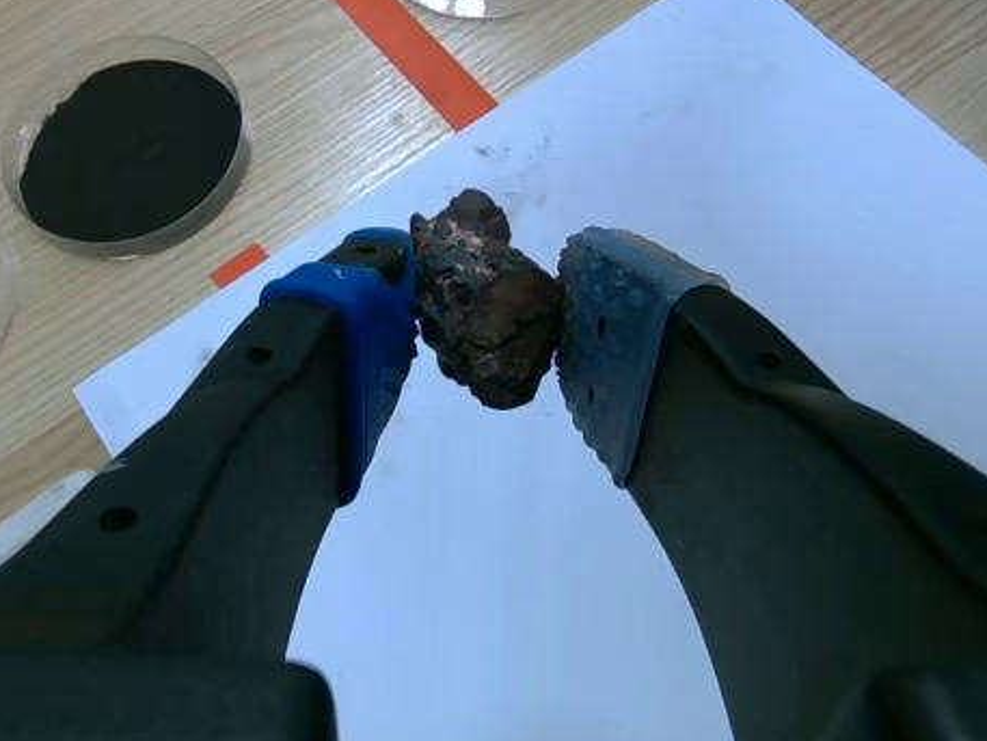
what length is the brownish mineral -> That's around 0.030 m.
Could you tell me whether the brownish mineral would fit into a gap 0.009 m wide? -> no
